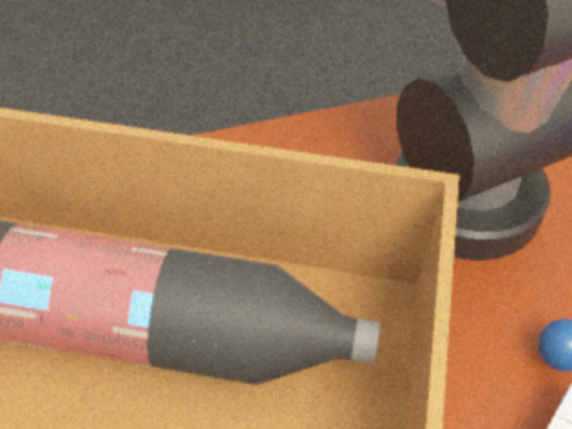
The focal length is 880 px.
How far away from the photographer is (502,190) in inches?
28.37

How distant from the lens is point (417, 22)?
2214 millimetres

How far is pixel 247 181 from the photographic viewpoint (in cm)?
66.6

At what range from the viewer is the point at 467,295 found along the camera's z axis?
71.6 centimetres

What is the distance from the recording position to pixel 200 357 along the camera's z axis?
59.7cm

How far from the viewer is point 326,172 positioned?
645mm

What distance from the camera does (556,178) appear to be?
0.813 meters

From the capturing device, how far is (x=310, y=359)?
1.992 feet

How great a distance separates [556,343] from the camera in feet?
2.124
